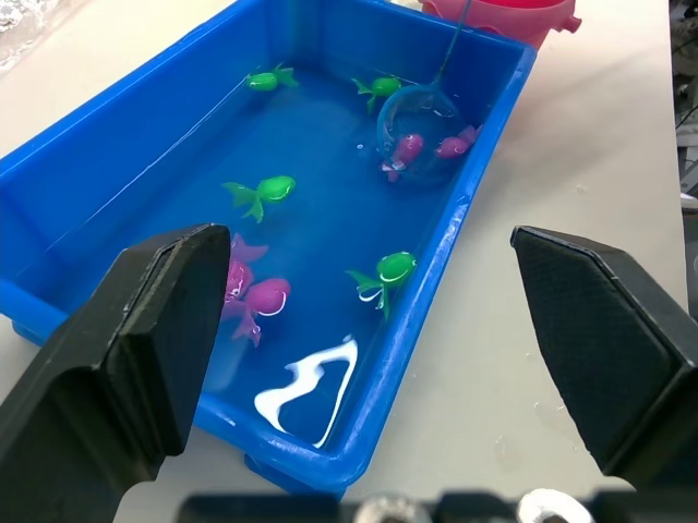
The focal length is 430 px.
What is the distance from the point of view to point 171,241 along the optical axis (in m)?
0.076

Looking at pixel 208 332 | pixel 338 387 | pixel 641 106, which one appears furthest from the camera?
pixel 641 106

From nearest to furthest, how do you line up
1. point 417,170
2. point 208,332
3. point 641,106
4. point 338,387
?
point 208,332 < point 338,387 < point 417,170 < point 641,106

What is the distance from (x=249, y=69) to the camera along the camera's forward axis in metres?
0.307

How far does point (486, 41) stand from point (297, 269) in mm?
198

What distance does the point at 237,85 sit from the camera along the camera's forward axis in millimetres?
302

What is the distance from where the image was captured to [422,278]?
0.585ft

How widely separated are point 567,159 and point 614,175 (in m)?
0.037

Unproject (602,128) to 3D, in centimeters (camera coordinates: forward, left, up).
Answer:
(36.3, -22.3, 10.8)

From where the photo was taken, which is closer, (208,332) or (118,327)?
(118,327)

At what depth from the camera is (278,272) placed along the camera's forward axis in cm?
23.0

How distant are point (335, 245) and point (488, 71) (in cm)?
16.6

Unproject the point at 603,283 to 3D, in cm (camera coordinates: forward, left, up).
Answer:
(6.8, -4.2, -0.5)

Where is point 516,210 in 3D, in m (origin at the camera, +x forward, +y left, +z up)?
(0.294, -0.119, 0.030)

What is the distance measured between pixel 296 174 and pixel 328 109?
75 mm

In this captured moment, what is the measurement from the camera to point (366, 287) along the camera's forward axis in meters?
0.227

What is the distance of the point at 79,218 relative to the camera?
216mm

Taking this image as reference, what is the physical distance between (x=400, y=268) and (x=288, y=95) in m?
0.179

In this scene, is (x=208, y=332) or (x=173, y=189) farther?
(x=173, y=189)

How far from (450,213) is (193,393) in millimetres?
151

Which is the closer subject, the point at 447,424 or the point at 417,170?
the point at 447,424

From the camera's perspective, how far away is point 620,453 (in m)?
0.065

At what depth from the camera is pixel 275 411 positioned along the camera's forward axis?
194mm
